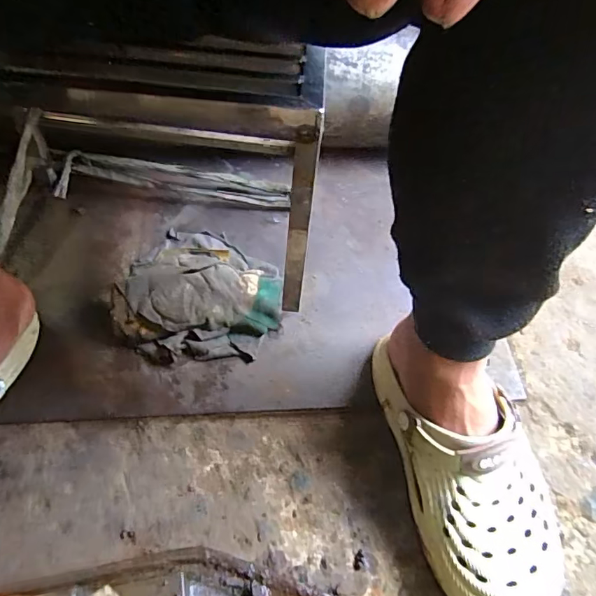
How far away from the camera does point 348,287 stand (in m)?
0.576

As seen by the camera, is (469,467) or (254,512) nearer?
(469,467)

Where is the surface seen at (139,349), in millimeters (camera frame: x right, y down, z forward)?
(-163, 53, 504)

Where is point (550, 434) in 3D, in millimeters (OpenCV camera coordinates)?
(258, 139, 494)

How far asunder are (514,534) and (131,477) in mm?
332

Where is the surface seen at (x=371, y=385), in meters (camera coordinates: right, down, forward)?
(0.076, 0.090, 0.501)

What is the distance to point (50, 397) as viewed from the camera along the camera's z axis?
0.484 m

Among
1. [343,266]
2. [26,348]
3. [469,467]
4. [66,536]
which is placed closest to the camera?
[469,467]

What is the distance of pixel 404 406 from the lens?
17.10 inches

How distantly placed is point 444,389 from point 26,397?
39.5 cm

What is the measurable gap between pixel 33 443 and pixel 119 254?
22.6 centimetres

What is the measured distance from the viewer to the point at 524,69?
22.0 centimetres

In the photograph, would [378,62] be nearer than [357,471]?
No

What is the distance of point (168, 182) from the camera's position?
626 millimetres

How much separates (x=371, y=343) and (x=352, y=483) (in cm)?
14.7

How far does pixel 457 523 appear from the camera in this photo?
0.385 meters

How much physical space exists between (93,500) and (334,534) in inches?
8.50

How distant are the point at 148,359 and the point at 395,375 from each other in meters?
0.249

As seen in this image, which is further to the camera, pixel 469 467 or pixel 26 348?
pixel 26 348

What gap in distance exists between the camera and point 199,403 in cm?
48.0

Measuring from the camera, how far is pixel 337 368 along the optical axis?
514 millimetres

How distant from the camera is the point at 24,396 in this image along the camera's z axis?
1.581 feet

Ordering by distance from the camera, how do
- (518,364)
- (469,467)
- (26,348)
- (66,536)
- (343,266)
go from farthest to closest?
(343,266)
(518,364)
(26,348)
(66,536)
(469,467)
